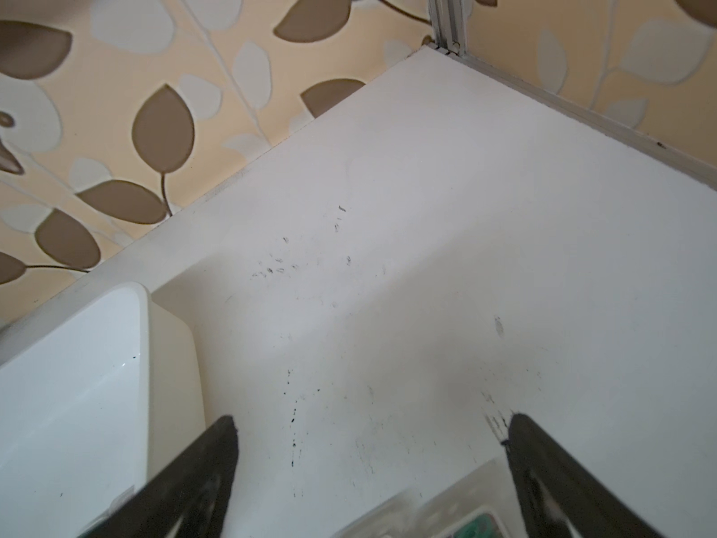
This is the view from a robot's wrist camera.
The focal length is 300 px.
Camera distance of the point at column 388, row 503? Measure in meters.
Roughly 0.181 meters

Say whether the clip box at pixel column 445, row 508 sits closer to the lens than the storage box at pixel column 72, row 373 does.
Yes

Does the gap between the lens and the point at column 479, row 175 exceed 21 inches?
No

